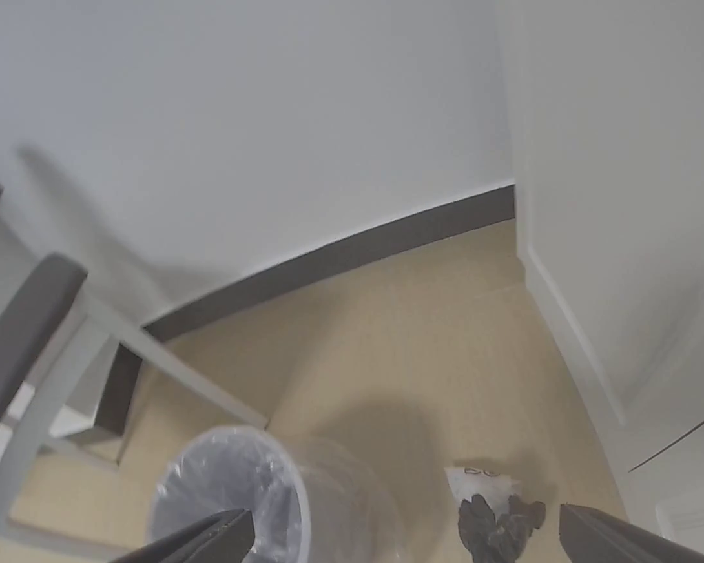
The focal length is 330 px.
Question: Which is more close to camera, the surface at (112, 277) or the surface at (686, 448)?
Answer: The surface at (686, 448)

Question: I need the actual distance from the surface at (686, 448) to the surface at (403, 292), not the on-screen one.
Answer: About 23 in

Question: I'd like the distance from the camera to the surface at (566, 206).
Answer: About 12 in

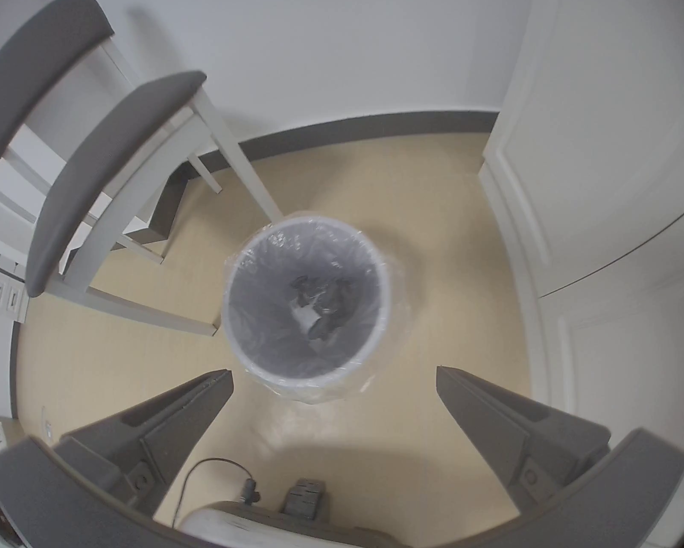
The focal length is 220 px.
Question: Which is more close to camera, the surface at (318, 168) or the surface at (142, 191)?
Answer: The surface at (142, 191)

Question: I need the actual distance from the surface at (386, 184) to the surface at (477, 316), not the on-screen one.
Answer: About 17 in

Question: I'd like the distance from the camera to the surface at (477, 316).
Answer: About 18 in

